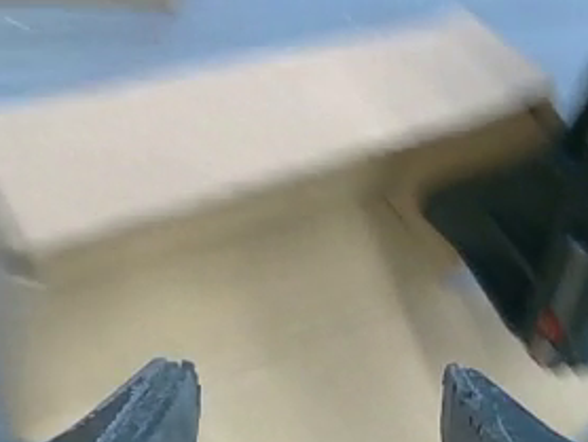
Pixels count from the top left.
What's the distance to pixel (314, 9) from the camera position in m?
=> 0.401
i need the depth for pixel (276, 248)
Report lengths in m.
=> 0.327
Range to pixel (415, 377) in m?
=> 0.319
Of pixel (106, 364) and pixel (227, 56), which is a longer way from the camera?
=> pixel (227, 56)
